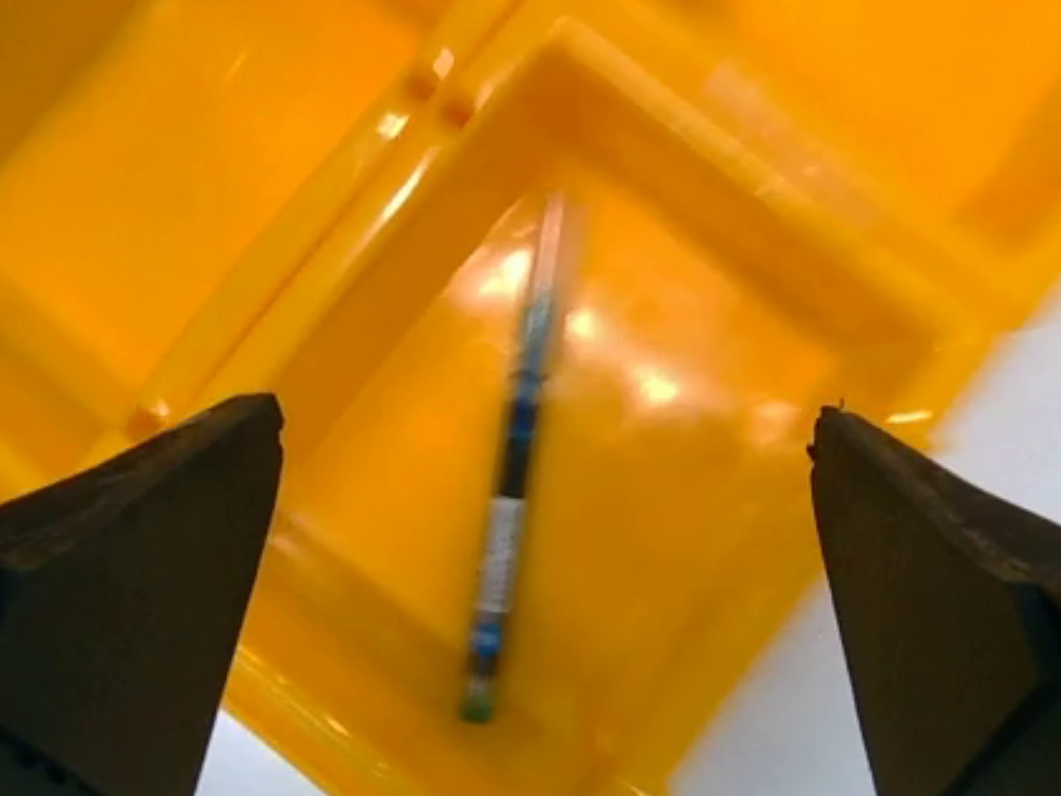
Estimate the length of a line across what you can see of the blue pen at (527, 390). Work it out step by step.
Physical size ≈ 14.9 cm
Edge pixels: (473, 721), (560, 194)
Size in the image = √((560 - 473)² + (721 - 194)²) = 534 px
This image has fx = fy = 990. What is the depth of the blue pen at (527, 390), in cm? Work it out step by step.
Distance from the camera = focal length × physical size / size in the image = 990 × 14.9 / 534 = 27.6 cm
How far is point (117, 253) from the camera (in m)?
0.286
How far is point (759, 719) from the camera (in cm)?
27.8
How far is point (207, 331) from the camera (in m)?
0.209
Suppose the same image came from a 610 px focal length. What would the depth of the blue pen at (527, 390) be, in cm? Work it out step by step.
Distance from the camera = focal length × physical size / size in the image = 610 × 14.9 / 534 = 17.0 cm
